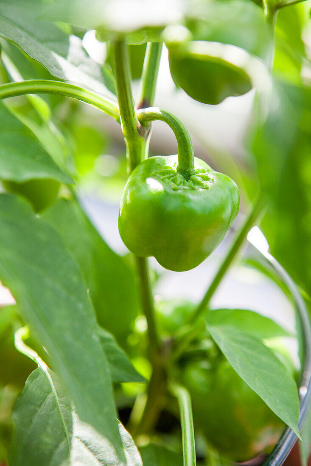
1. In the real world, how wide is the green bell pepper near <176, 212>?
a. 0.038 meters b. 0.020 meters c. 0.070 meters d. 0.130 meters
c.
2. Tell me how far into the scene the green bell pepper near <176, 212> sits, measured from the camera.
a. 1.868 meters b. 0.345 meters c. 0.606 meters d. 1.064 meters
b.
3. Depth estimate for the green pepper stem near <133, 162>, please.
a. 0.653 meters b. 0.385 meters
b.
